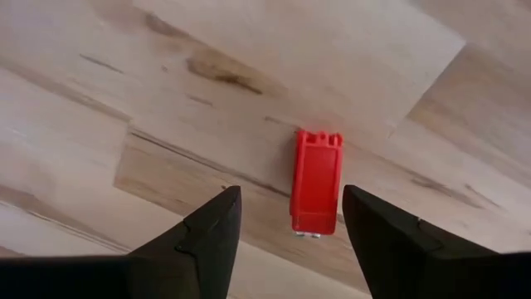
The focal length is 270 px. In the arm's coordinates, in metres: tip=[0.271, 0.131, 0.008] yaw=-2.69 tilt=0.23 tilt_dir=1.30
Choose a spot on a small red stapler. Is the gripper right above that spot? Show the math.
Small red stapler: pixel (316, 183)
Going straight down, the gripper lands at: (297, 190)
Gap right in the image ≈ 0.008 m
Gap up in the image ≈ 0.003 m
Image right, in the arm's axes = (cos(yaw), sin(yaw)) = (cos(-2.69), sin(-2.69)) = (-0.900, -0.436)
Image up, in the arm's axes = (-sin(yaw), cos(yaw)) = (0.436, -0.900)
Move = gap right · image right + gap up · image up = 0.008 · (-0.900, -0.436) + 0.003 · (0.436, -0.900) = (-0.006, -0.006) m
Target = tip + move = (0.271, 0.131) + (-0.006, -0.006) = (0.265, 0.125) m
Length of the move = √((-0.006)² + (-0.006)²) = 0.008 m
Lined up (within 0.02 m)? 0.008 < 0.02, so yes
